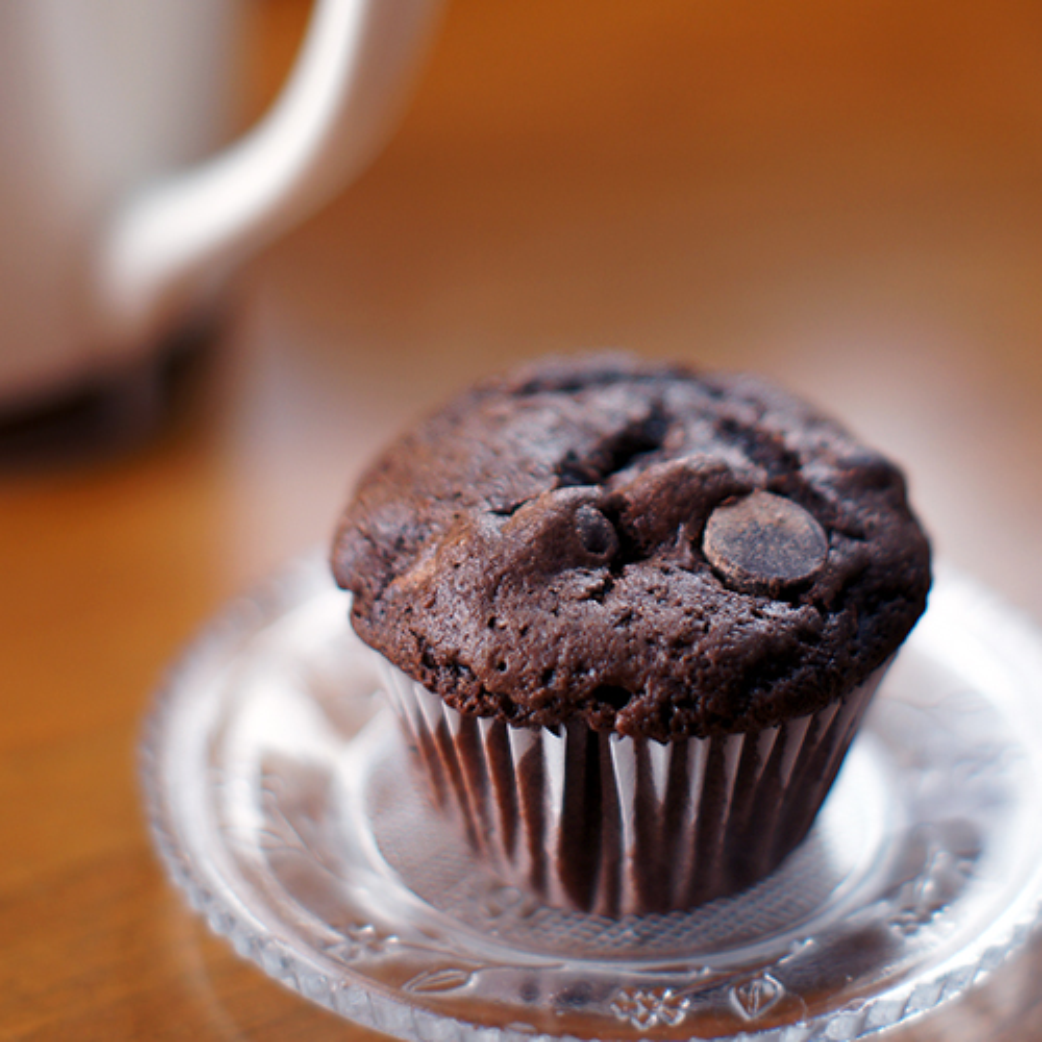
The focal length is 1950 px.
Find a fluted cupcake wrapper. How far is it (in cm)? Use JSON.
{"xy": [628, 801], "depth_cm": 23.9}
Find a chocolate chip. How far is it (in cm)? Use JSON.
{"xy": [763, 542], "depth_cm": 23.7}
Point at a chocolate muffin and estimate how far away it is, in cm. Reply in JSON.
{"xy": [630, 617], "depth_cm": 23.1}
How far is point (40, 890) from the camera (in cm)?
25.8
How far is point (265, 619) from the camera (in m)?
0.293
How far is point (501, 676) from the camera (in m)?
0.229
